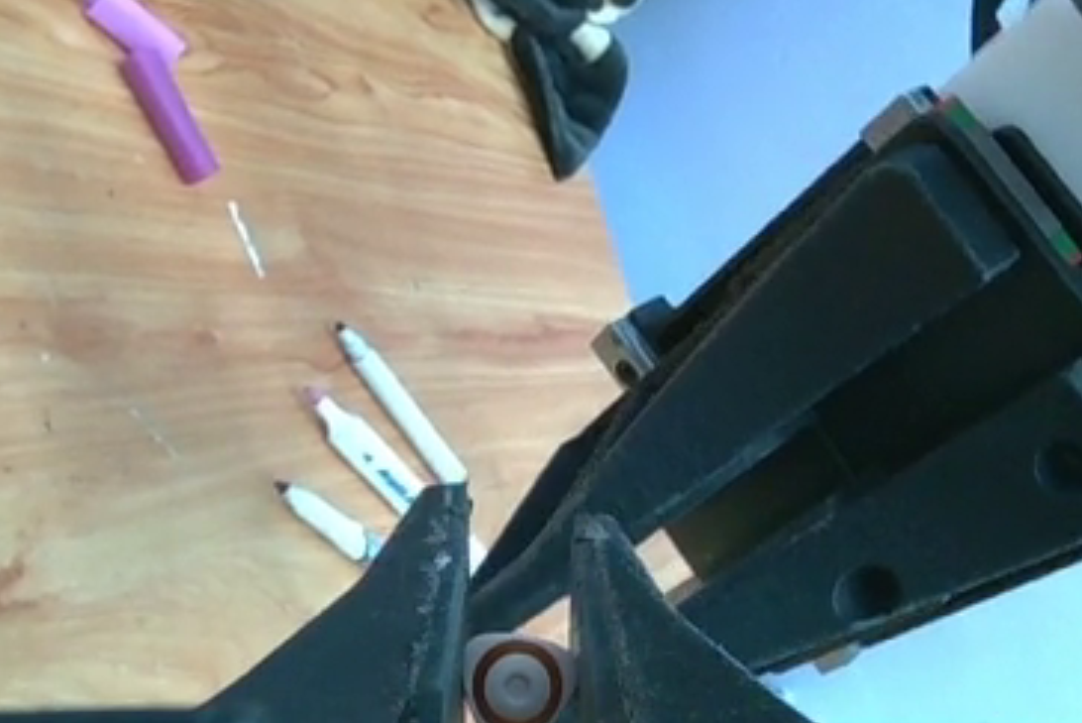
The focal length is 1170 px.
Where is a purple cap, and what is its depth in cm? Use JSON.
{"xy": [144, 66], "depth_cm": 34.7}
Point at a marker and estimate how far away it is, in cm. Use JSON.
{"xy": [364, 355], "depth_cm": 41.5}
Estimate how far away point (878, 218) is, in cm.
15.6
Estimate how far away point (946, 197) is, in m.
0.15
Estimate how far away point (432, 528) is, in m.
0.13
